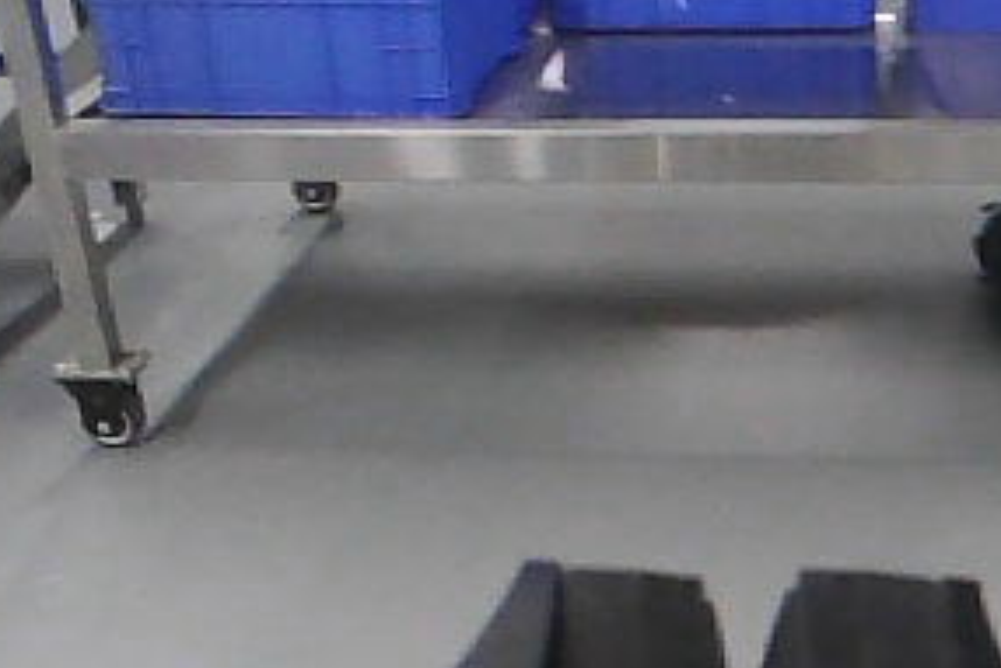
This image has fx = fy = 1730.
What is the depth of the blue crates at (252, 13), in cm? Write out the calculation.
Real size ≈ 47.8 cm
Edges: (88, 10), (525, 18)
Size in pixels = sqrt((525 - 88)^2 + (18 - 10)^2) = 437 px
Distance from the camera = focal length * real size / size in pixels = 1730 * 47.8 / 437 = 189.2 cm
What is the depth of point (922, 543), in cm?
176.7
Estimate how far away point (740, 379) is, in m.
2.091
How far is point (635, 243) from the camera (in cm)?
245.9
